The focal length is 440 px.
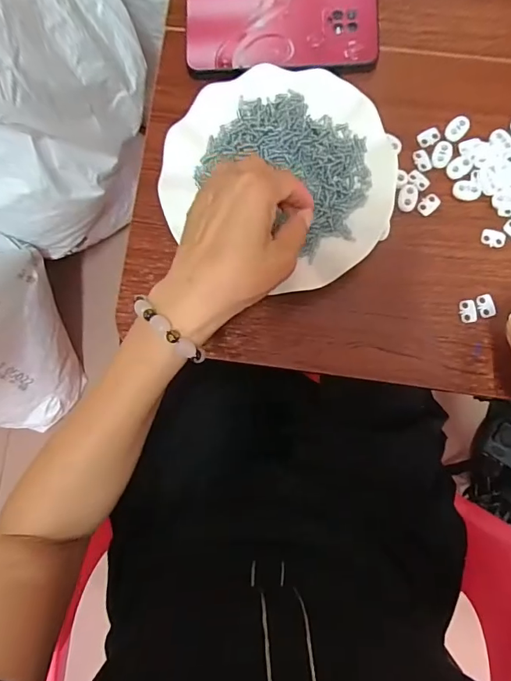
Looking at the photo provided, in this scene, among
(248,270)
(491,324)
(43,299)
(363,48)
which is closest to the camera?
(248,270)

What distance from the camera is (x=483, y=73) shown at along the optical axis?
15.52 inches

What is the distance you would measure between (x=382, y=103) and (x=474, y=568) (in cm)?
45.5

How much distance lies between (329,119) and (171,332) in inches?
9.38

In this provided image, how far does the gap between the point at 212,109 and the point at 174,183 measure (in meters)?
0.070

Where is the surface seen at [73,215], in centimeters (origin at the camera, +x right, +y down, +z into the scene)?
(-28.8, -19.5, 73.2)

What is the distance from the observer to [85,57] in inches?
23.99

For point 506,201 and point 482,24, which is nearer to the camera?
point 506,201

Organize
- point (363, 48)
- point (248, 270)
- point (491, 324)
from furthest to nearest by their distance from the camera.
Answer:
point (363, 48) > point (491, 324) > point (248, 270)

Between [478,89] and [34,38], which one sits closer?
[478,89]

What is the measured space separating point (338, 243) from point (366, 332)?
0.248 ft

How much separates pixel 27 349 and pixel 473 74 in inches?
27.91

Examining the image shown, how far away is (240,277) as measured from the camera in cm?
28.8

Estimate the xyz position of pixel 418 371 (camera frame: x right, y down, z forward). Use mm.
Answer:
(133, 26, 355)

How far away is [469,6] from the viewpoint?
40.8 cm

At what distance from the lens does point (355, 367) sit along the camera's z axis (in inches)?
14.08

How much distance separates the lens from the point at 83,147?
0.675 metres

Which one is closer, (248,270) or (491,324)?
(248,270)

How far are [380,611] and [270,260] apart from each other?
1.002ft

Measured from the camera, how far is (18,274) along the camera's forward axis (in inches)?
28.60

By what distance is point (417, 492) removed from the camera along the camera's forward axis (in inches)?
16.98

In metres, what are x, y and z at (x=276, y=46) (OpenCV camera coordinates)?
(0.019, -0.250, 0.399)

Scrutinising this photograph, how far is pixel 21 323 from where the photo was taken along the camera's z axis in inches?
28.59
